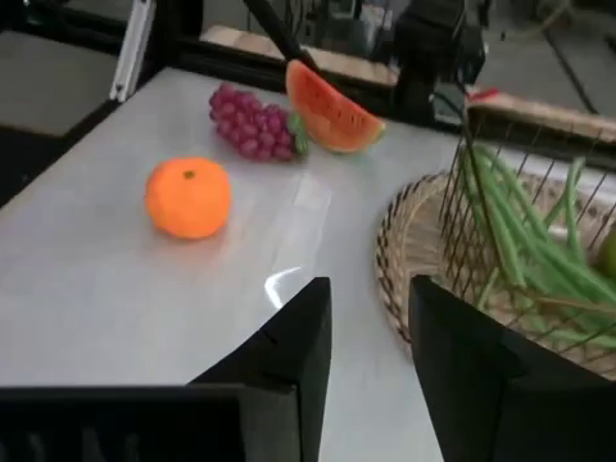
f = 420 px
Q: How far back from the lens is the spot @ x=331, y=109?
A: 0.483 m
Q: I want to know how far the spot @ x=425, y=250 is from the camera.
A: 0.405 m
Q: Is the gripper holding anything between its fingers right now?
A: No, nothing
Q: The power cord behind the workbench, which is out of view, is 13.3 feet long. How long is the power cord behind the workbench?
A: The power cord is 13.3 feet long.
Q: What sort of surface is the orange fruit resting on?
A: A smooth, pale tabletop
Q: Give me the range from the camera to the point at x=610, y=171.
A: 0.547 m
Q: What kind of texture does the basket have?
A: An open woven lattice
